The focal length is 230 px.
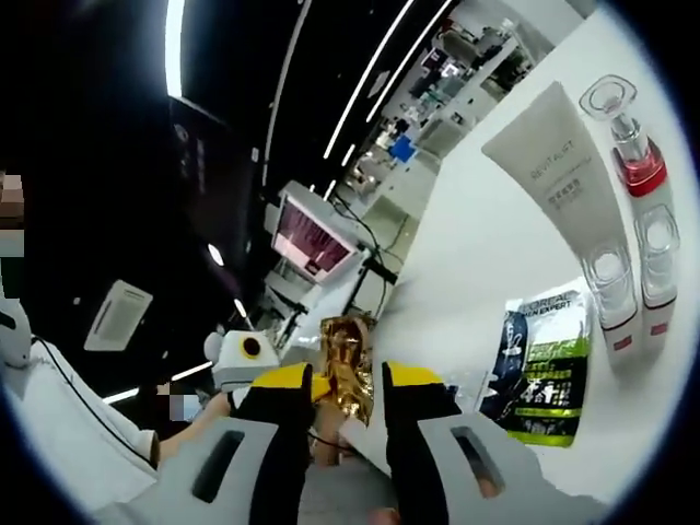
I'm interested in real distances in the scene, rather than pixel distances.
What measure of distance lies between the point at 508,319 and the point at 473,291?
0.343ft

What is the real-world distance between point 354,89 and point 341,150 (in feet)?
5.403

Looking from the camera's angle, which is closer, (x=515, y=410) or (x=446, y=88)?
(x=515, y=410)

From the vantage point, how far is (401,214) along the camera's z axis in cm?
376.9

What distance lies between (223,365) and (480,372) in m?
0.290

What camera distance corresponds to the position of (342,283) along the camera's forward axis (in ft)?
1.939

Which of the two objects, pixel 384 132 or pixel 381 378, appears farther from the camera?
pixel 384 132

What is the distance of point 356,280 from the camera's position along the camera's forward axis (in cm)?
51.6

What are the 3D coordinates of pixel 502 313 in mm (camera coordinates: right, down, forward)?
(198, 63, 240)

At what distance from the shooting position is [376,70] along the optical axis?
383.3cm

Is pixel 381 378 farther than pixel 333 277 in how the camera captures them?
No

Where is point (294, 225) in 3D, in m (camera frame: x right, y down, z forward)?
(-0.140, -0.103, 0.617)

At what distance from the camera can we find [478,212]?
439mm

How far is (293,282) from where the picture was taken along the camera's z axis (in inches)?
214.13

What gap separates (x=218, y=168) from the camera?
0.469 m

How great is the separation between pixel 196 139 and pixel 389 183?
2.786m

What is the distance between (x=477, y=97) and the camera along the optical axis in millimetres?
1466

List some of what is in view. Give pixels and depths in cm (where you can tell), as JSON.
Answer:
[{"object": "square clear cap", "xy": [608, 96]}, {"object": "green band", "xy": [541, 356]}, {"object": "smooth white desk", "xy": [481, 252], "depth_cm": 35.8}, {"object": "long matte white tube", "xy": [560, 164]}]
